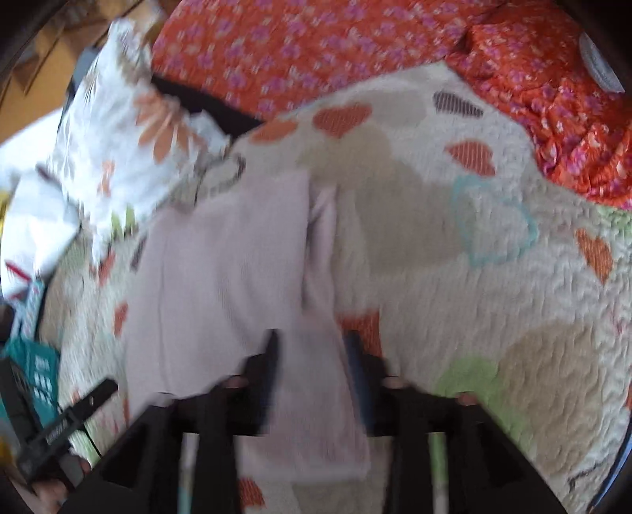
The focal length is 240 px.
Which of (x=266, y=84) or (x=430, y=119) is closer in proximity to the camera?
(x=430, y=119)

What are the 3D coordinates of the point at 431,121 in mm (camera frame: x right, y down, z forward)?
(148, -187, 234)

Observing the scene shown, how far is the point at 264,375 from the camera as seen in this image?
0.262 feet

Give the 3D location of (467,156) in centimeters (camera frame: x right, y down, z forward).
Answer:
(16.8, -12.4, 20.1)

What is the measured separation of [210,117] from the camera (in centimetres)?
35.9

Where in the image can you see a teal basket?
(35, 371)

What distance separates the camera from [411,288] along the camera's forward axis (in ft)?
0.57

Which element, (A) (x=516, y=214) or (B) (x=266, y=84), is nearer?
(A) (x=516, y=214)

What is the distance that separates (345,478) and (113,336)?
0.40 metres

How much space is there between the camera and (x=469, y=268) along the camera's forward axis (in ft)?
0.53

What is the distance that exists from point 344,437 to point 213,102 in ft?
1.72

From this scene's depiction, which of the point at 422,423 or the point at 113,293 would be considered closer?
the point at 422,423

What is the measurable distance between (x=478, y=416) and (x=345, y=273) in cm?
15.7

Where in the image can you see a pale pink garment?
(221, 284)

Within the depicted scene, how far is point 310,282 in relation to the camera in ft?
0.63

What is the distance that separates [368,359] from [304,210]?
0.514ft

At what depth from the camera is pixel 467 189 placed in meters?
0.19

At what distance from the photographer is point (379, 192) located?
0.22 meters

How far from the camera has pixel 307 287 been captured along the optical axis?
19.1 cm
